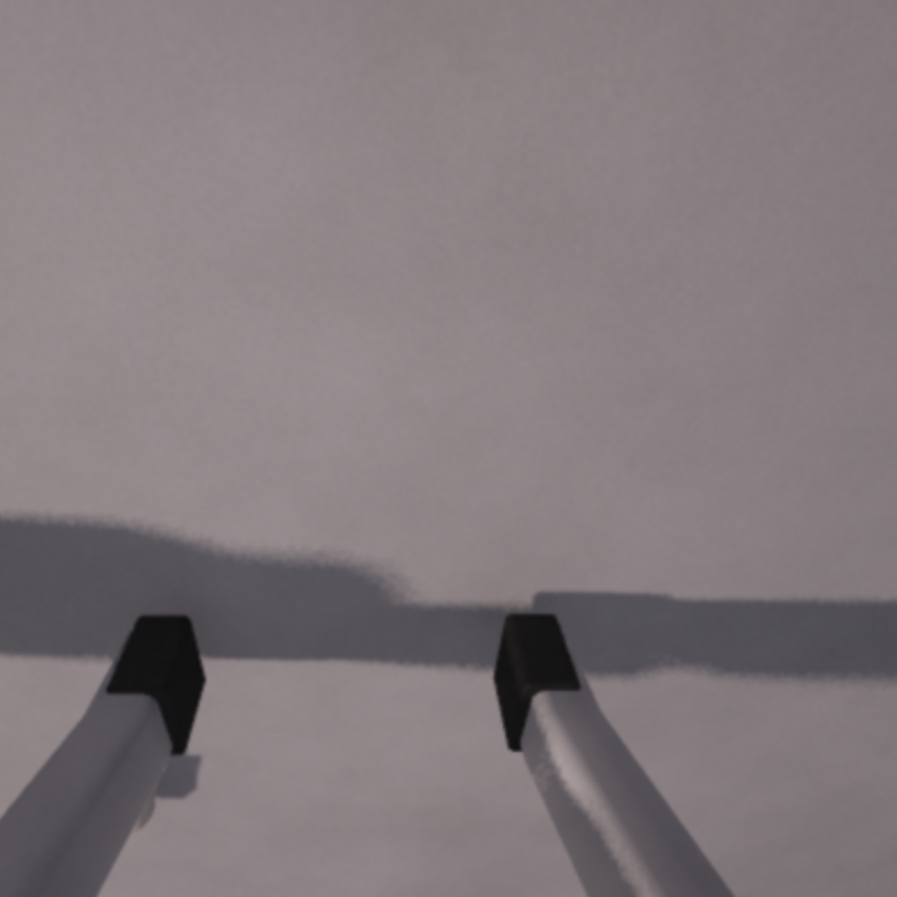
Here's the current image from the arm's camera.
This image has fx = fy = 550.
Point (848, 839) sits 22 centimeters from the gripper's fingertips.
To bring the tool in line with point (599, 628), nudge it right.
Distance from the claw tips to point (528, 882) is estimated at 18 centimeters.
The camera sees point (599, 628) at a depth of 12 centimeters.
